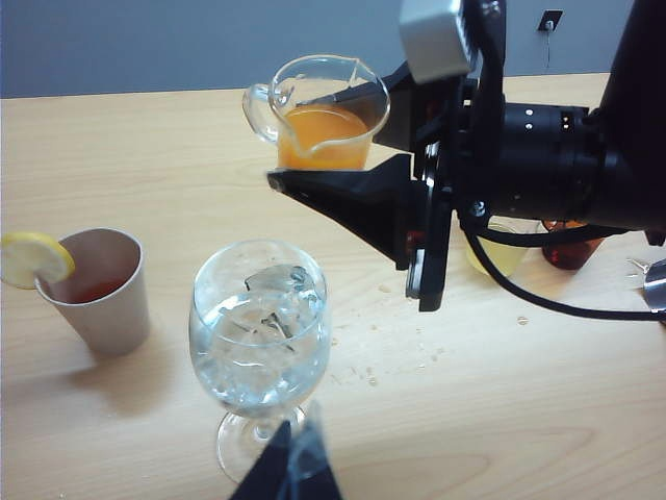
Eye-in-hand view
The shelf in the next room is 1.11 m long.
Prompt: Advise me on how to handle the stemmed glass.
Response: Grip it gently and keep it upright so the glass doesn't break and its contents don't spill.

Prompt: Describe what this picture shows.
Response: A black robot arm holds a small glass pitcher of orange liquid above a light wooden table, with a stemmed glass of ice and a cup with a lemon slice on its rim nearby.

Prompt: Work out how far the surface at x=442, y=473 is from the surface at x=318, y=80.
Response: 30.8 cm

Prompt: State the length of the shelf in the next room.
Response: The shelf in the next room is 1.11 m long.

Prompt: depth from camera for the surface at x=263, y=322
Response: 25.3 cm

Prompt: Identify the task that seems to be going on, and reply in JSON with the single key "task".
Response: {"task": "preparing a drink by pouring orange liquid from a pitcher into a glass of ice"}

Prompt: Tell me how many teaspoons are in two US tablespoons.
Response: There are six teaspoons in two US tablespoons.

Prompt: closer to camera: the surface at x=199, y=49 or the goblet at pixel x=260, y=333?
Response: the goblet at pixel x=260, y=333

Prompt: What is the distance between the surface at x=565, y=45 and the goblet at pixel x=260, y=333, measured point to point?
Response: 246.8 cm

